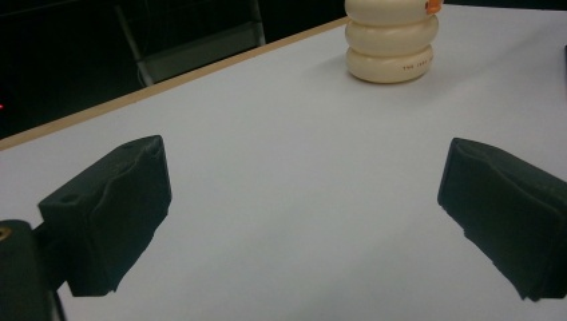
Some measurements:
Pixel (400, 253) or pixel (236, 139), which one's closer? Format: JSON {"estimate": "pixel (400, 253)"}
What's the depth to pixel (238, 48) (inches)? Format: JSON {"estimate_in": 76.5}
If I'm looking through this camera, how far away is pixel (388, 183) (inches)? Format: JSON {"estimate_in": 8.6}
